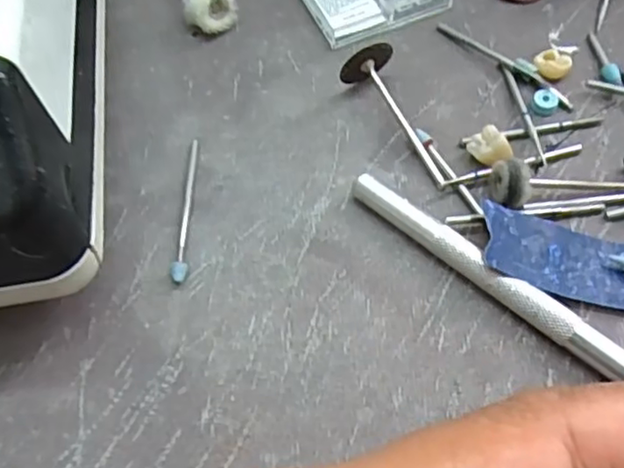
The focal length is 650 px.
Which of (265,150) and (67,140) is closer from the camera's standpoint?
(67,140)

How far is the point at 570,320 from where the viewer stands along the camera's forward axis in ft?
0.506

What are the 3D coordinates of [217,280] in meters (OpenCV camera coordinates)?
(-0.025, 0.012, 0.171)

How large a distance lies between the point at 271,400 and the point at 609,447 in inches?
3.34

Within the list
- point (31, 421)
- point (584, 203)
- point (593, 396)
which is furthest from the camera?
point (584, 203)

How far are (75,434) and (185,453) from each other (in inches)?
1.05

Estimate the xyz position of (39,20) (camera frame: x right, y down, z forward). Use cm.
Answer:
(-5.9, -4.6, 14.0)

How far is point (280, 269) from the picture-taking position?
17.3 centimetres

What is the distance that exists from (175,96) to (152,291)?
0.066m

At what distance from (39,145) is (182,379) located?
0.065 m

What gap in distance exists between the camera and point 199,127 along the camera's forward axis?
0.643ft

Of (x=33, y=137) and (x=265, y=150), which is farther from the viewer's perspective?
(x=265, y=150)

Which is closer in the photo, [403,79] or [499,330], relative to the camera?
[499,330]

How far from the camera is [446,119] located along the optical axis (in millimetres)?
194

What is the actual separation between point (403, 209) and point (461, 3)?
0.289ft

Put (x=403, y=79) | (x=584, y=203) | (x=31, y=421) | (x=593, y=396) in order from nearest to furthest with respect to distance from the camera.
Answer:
(x=593, y=396), (x=31, y=421), (x=584, y=203), (x=403, y=79)

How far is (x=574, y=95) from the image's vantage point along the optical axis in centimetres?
19.6

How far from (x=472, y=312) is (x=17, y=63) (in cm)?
11.8

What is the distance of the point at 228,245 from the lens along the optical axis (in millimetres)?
176

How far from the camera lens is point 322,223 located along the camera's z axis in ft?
0.586

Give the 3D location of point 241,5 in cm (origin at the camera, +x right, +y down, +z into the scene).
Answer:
(-2.4, -7.8, 22.0)

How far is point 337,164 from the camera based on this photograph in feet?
0.616

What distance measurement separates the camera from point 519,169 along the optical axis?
0.556ft
